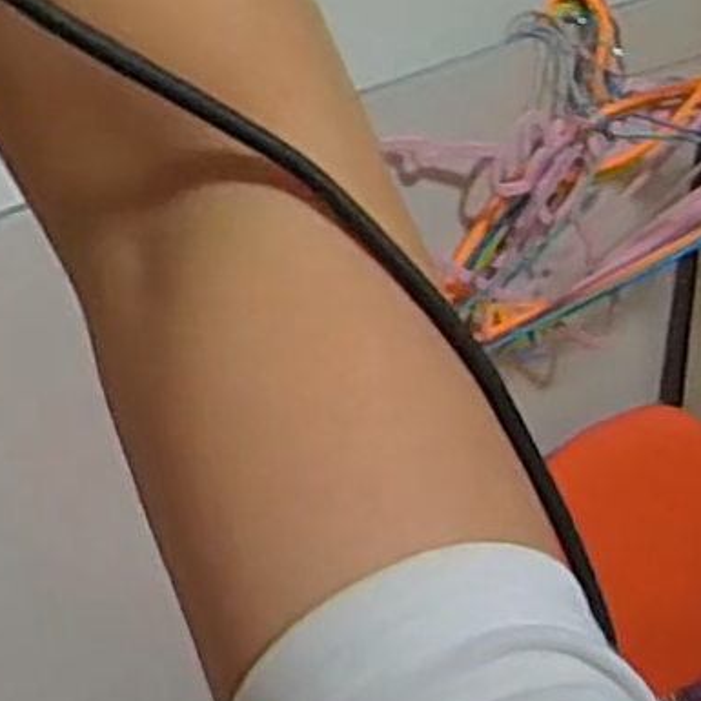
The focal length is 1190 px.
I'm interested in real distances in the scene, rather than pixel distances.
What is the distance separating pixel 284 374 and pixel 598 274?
2.423 ft

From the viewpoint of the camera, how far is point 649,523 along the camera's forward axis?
1346 millimetres

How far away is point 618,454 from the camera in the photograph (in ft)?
4.404

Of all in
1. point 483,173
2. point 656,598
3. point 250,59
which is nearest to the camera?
point 250,59

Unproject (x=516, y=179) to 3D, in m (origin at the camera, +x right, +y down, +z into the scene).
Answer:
(0.127, -0.131, 0.912)

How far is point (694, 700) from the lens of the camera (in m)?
1.265

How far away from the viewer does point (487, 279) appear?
0.933 m

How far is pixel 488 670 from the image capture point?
21.9 centimetres

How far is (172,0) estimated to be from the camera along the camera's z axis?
9.66 inches

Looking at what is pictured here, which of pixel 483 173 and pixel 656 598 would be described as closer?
pixel 483 173

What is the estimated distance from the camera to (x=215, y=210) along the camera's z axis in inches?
10.00

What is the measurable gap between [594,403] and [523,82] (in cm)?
56.6

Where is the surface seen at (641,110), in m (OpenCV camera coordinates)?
(0.249, -0.205, 1.013)

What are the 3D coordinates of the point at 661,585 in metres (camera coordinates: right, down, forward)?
(0.363, 0.274, 1.353)

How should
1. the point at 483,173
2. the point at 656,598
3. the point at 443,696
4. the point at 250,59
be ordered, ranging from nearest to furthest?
1. the point at 443,696
2. the point at 250,59
3. the point at 483,173
4. the point at 656,598

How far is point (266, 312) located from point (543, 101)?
0.712m

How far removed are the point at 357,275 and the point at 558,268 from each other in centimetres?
80.2

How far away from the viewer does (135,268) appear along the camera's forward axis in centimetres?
26.9

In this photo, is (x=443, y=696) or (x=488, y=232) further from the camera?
(x=488, y=232)

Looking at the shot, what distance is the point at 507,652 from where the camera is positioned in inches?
8.76

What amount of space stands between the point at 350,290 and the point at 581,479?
117.5cm

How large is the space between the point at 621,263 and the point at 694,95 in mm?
149
